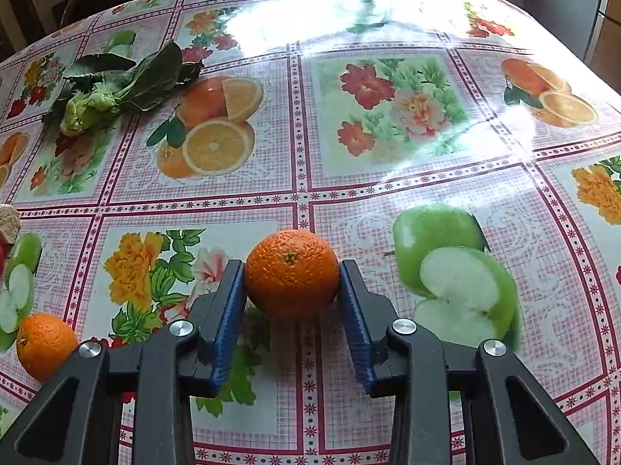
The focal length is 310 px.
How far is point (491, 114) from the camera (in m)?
0.162
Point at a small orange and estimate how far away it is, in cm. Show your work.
Position in the image: (291, 270)
Opposite edges: (245, 274), (338, 274)
Span in pixels = 338 − 245 = 93 px
True span ≈ 3.4 cm
Distance = focal length × true span / span in pixels = 310 × 3.4 / 93 = 11.3 cm
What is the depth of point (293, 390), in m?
0.100
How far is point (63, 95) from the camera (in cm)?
24.3
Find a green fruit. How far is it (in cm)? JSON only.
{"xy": [421, 229], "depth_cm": 13.0}
